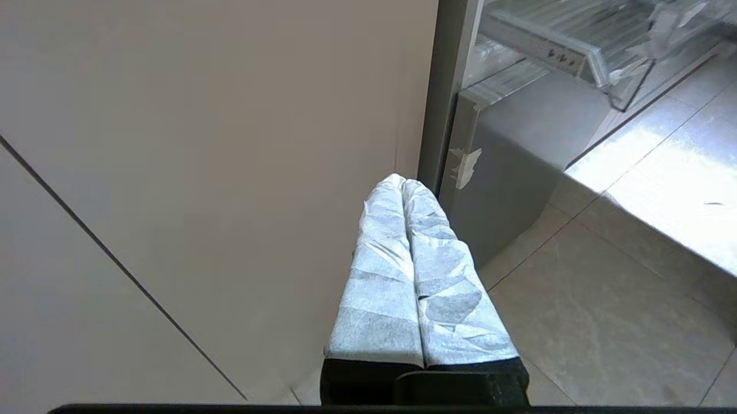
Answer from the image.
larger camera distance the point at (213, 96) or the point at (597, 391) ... The point at (597, 391)
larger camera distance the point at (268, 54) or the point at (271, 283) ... The point at (271, 283)
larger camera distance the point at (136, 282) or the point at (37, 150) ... The point at (136, 282)
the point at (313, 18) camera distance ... 411 mm
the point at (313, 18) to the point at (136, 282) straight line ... 375 mm
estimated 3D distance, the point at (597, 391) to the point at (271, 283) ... 955 mm
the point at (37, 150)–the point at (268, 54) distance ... 222 mm
